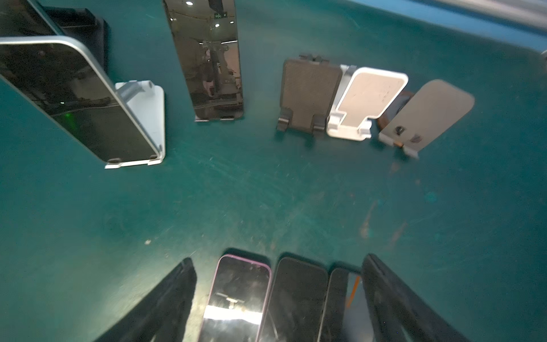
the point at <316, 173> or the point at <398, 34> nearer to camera The point at <316, 173>
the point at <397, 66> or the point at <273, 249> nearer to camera The point at <273, 249>
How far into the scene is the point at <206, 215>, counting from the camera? Approximately 26.8 centimetres
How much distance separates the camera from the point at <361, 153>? Approximately 30.4 centimetres
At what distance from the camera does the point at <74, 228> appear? Approximately 25.2 centimetres
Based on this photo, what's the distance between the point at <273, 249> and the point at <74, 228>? Approximately 26.4 centimetres
